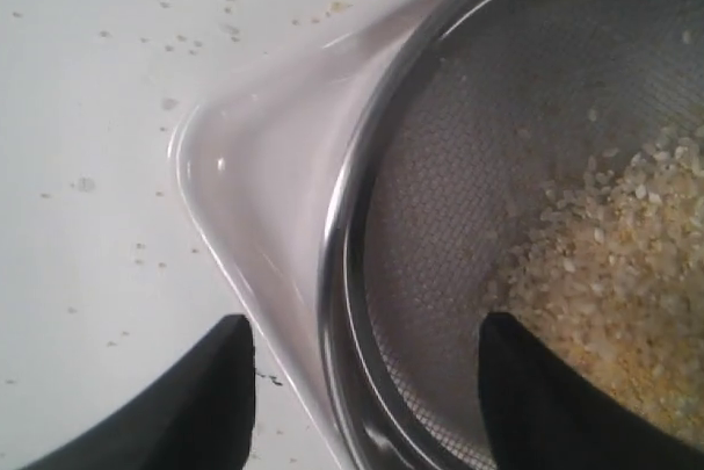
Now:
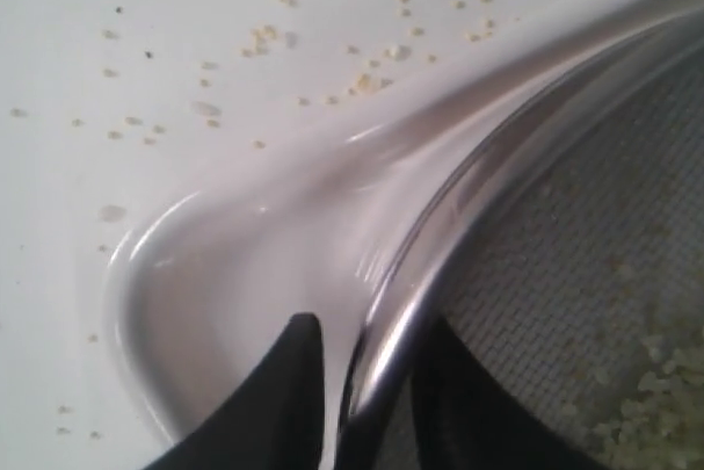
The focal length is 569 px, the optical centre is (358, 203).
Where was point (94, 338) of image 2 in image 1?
[160, 193]
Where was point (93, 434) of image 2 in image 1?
[160, 264]
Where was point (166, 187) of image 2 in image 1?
[204, 84]
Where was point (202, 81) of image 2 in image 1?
[225, 9]
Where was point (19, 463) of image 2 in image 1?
[110, 283]
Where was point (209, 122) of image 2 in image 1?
[232, 38]
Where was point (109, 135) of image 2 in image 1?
[165, 48]
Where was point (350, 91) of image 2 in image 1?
[327, 13]
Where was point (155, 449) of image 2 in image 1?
[204, 272]
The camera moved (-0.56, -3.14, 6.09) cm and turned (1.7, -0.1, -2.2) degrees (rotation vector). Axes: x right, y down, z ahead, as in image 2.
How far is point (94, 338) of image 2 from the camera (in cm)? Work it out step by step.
In image 1: (160, 193)
Lens distortion: small
Corrected for the turn = (160, 193) rotated by (-1.7, 0.1, 2.2) degrees = (161, 202)
Shift in y = 202 - 338 = -136 px
Pixels from centre = 202 - 203 = -1 px
Depth = (focal length × move down - pixels from centre × move ahead) / shift = (569 × (-3.14) - (-1) × 6.09) / (-136) = (-1786.66 - (-6.09)) / (-136) = -1780.57 / (-136) = 13.1 cm
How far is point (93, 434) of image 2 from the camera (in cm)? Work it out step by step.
In image 1: (160, 264)
Lens distortion: small
Corrected for the turn = (160, 264) rotated by (-1.7, 0.1, 2.2) degrees = (158, 273)
Shift in y = 273 - 434 = -161 px
Pixels from centre = 273 - 203 = 70 px
Depth = (focal length × move down - pixels from centre × move ahead) / shift = (569 × (-3.14) - 70 × 6.09) / (-161) = (-1786.66 - 426.3) / (-161) = -2212.96 / (-161) = 13.7 cm
